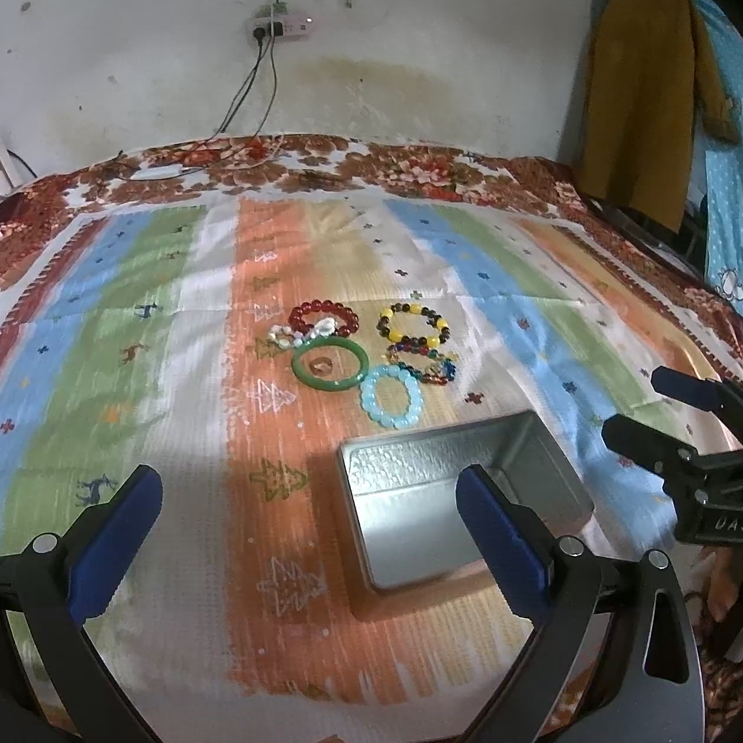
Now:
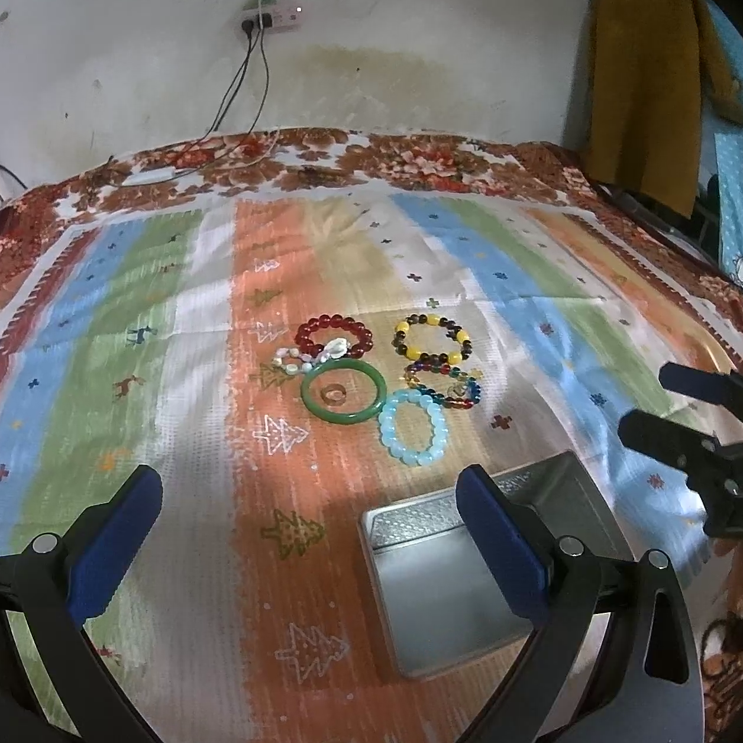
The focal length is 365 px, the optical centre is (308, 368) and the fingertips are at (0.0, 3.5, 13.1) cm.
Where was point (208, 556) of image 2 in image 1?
[200, 494]
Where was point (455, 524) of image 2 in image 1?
[427, 478]
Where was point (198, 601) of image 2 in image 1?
[188, 535]
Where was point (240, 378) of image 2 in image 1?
[237, 349]
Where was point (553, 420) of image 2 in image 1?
[523, 399]
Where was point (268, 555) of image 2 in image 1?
[255, 496]
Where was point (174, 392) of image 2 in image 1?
[177, 358]
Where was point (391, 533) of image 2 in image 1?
[367, 478]
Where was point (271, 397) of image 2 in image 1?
[265, 365]
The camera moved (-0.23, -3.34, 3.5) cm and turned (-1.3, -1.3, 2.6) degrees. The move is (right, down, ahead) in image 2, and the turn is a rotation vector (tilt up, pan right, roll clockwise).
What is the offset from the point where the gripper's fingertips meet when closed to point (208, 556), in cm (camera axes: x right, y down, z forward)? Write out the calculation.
Same point in image 1: (200, 494)
Lens distortion: too large to triangulate
Depth: about 20.5 cm
Right of the camera: about -6.4 cm
Down from the camera: about 12.0 cm
From the fingertips = (right, down, depth) - fingertips = (-6.4, 12.0, 20.5) - (0.0, 3.5, 13.1) = (-6.4, 8.5, 7.4) cm
Between the fingers? no
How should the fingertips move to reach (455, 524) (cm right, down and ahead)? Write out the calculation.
Same point in image 1: (427, 478)
Lens distortion: too large to triangulate
Depth: about 21.0 cm
Right of the camera: about 9.7 cm
Down from the camera: about 10.2 cm
From the fingertips = (right, down, depth) - fingertips = (9.7, 10.2, 21.0) - (0.0, 3.5, 13.1) = (9.7, 6.7, 7.9) cm
Between the fingers? no
